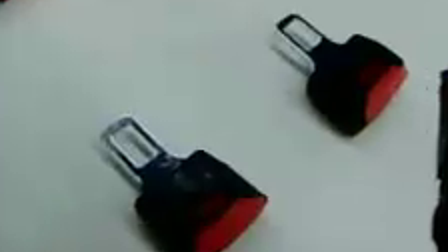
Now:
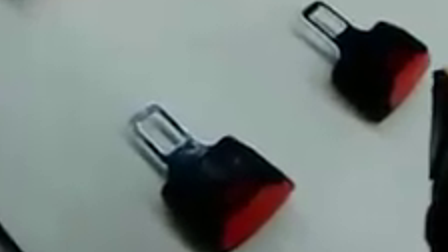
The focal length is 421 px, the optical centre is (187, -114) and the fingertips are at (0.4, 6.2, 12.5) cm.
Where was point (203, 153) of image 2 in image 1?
[176, 165]
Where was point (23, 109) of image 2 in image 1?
[0, 120]
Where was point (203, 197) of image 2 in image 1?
[177, 210]
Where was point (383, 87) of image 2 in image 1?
[357, 101]
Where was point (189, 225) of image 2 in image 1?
[162, 237]
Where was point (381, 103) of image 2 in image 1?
[355, 117]
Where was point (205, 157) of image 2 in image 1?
[178, 169]
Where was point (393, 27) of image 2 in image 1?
[368, 39]
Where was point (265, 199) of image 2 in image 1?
[237, 212]
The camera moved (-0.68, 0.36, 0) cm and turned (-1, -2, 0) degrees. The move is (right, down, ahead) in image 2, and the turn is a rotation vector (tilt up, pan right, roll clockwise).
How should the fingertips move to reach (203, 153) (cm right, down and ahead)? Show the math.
Match in image 1: (176, 165)
Lens distortion: too large to triangulate
Estimated depth ≈ 17.4 cm
Right of the camera ≈ 0.8 cm
Down from the camera ≈ 12.9 cm
Offset = (right, down, depth) - fingertips = (0.8, 12.9, 17.4) - (0.4, 6.2, 12.5) = (0.4, 6.7, 4.9) cm
Between the fingers? no
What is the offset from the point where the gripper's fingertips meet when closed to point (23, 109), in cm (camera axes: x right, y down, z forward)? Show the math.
Match in image 1: (0, 120)
Lens distortion: too large to triangulate
Estimated depth ≈ 20.5 cm
Right of the camera ≈ -9.5 cm
Down from the camera ≈ 12.8 cm
Offset = (right, down, depth) - fingertips = (-9.5, 12.8, 20.5) - (0.4, 6.2, 12.5) = (-9.9, 6.6, 8.0) cm
Between the fingers? no
